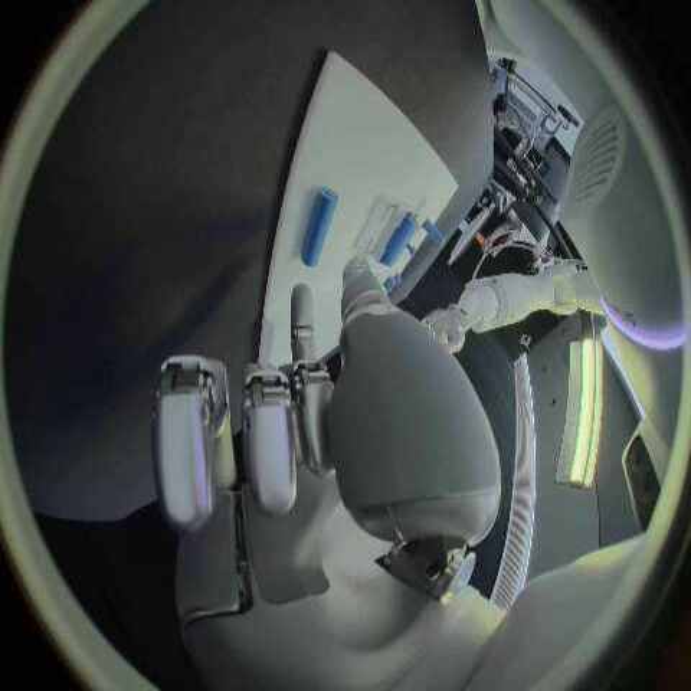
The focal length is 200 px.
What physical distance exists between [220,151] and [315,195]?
0.240 ft

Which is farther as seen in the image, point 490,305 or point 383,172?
point 490,305

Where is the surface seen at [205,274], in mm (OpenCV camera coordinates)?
(-87, -36, 103)

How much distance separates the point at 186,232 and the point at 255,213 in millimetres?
43

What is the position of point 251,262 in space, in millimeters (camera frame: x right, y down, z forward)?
(-66, -48, 129)

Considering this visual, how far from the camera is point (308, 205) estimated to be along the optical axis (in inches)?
5.00

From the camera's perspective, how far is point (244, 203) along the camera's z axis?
9.3 cm

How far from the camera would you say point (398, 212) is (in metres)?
0.192

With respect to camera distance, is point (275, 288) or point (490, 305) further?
point (490, 305)

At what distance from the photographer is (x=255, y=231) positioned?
0.114 meters

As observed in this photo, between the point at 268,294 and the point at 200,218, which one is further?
the point at 268,294

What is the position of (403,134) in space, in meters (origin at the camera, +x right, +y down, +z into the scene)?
(0.056, -0.150, 0.129)

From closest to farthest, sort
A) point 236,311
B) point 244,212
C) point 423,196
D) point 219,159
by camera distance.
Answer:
point 219,159 → point 244,212 → point 236,311 → point 423,196

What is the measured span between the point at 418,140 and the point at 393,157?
39 mm

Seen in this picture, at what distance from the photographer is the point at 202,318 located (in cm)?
12.4

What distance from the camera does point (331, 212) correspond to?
127 mm

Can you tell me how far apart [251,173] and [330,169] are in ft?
0.189

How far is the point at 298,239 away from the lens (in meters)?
0.145

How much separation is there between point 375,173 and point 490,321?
447 mm

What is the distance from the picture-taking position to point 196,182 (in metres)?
0.065

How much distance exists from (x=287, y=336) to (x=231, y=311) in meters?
0.101

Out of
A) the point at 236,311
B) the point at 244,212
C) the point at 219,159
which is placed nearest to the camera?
the point at 219,159

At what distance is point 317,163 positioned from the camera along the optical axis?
105mm
